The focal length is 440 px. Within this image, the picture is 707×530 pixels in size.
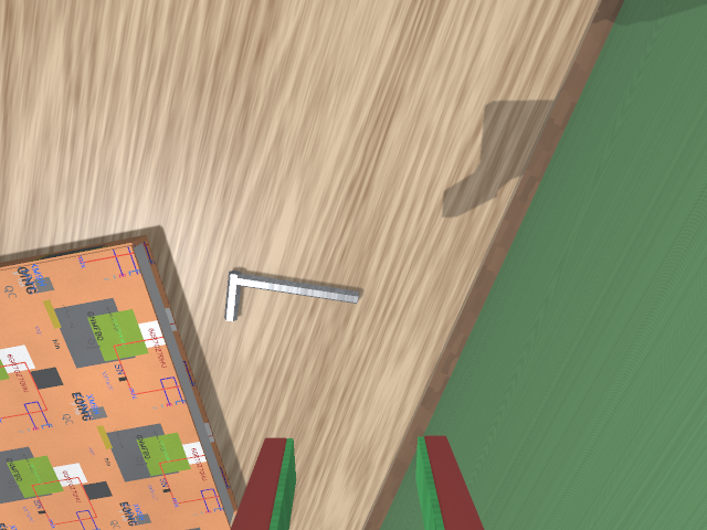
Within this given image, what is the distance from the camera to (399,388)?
19.1 cm

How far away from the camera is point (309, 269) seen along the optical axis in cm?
17.4

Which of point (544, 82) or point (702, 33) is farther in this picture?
point (702, 33)

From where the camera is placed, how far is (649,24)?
67.0cm

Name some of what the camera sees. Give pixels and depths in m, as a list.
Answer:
- hex key (281, 287): 0.171 m

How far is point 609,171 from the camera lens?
652 mm

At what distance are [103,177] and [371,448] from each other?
0.523 ft

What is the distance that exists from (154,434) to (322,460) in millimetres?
74

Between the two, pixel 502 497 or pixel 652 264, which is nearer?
pixel 652 264

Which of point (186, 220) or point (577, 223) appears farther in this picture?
point (577, 223)

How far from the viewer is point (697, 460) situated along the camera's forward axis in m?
0.396

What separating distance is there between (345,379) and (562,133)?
808 millimetres

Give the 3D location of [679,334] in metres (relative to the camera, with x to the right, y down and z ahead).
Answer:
(0.340, 0.072, 0.453)

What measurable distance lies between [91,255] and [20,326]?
41 millimetres

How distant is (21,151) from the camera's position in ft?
0.517

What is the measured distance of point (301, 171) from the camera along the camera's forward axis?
16.2 centimetres

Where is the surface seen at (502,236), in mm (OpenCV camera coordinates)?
(300, -57, 880)

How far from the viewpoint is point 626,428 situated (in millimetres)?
480
